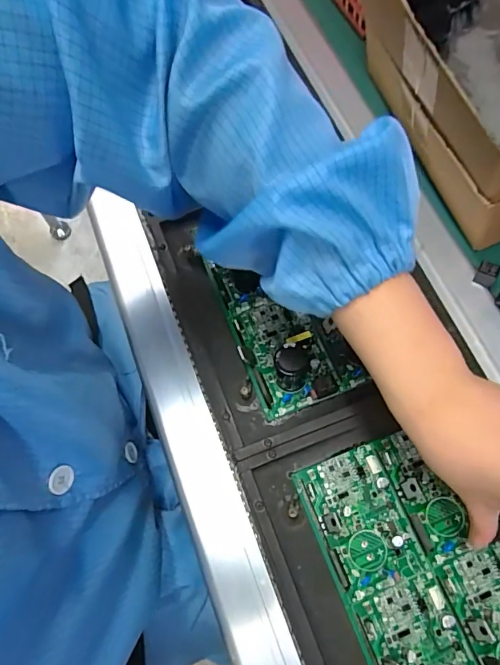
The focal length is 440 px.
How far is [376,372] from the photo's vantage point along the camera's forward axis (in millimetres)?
259

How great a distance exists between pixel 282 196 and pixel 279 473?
22.5 centimetres

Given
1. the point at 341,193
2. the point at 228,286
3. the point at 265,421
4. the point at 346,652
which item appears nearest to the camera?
the point at 341,193

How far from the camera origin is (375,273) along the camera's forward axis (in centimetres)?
24.8

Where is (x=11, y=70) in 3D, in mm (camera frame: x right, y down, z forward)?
(-101, -110, 217)

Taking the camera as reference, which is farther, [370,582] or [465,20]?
[465,20]

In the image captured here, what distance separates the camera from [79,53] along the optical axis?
217mm

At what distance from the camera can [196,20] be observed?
0.795 feet

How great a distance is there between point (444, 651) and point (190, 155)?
15.09 inches

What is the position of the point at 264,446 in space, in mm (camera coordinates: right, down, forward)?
(14, 98, 364)

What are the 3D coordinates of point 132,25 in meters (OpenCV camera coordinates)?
(-0.055, -0.145, 0.241)

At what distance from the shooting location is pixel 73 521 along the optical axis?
314 millimetres

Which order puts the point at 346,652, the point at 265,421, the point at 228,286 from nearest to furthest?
the point at 346,652
the point at 265,421
the point at 228,286

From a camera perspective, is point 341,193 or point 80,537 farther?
point 80,537

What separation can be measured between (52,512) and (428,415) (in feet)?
0.816

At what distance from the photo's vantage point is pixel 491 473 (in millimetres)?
233

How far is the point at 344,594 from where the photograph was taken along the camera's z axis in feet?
1.035

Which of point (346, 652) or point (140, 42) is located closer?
point (140, 42)

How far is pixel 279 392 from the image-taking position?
1.303 ft

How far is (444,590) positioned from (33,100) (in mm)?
403

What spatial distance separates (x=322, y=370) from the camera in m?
0.398

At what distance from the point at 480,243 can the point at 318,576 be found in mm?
342

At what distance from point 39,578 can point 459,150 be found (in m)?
0.456
